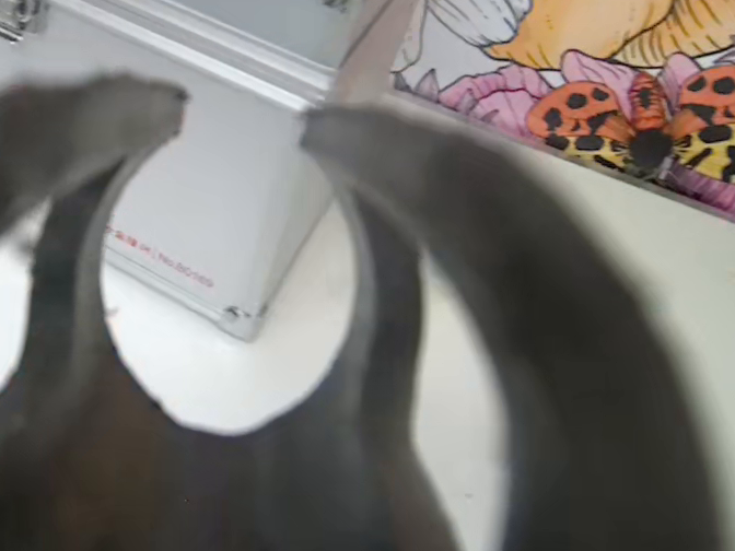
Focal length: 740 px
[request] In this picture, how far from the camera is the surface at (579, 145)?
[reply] 21.3 in.
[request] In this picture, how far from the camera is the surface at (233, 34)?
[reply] 9.3 in.
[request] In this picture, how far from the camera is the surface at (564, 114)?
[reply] 20.8 in.
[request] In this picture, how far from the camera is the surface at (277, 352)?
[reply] 12.6 in.
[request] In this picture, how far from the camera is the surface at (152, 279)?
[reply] 12.4 in.
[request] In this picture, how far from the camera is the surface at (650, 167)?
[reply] 21.4 in.
